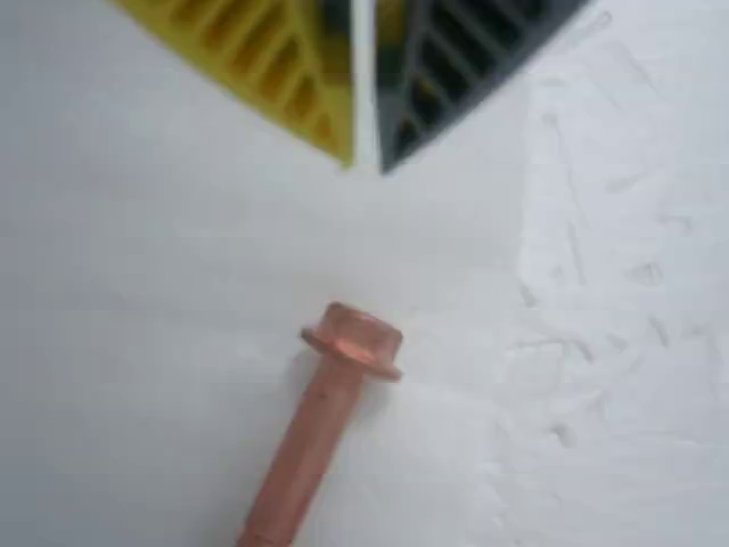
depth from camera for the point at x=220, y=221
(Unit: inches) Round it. Its depth is about 9 inches.
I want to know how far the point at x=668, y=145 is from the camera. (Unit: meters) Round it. Close to 0.21 meters.
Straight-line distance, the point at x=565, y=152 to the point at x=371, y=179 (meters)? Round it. Looks like 0.08 meters.
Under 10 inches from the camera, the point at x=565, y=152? Yes.
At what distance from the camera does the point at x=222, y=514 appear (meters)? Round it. Estimated at 0.23 meters.
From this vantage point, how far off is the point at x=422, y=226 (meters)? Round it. 0.23 meters or so.
